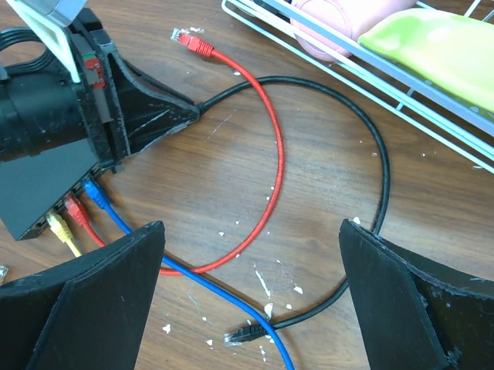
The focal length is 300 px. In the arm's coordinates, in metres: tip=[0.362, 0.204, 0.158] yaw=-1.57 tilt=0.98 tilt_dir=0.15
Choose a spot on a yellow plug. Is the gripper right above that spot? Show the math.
Yellow plug: at (59, 227)
Going straight down, the gripper lands at: (284, 221)
Gap right in the image ≈ -0.238 m
Gap up in the image ≈ -0.008 m
Image right, in the arm's axes = (cos(yaw), sin(yaw)) = (cos(-1.57), sin(-1.57)) = (0.001, -1.000)
Image up, in the arm's axes = (-sin(yaw), cos(yaw)) = (1.000, 0.001)
Move = gap right × image right + gap up × image up = -0.238 × (0.001, -1.000) + (-0.008) × (1.000, 0.001) = (-0.008, 0.238) m
Goal = tip + move = (0.362, 0.204) + (-0.008, 0.238) = (0.354, 0.442) m
Distance to move = √((-0.008)² + 0.238²) = 0.238 m
Lined up (within 0.02 m)? 0.238 ≥ 0.02, so no
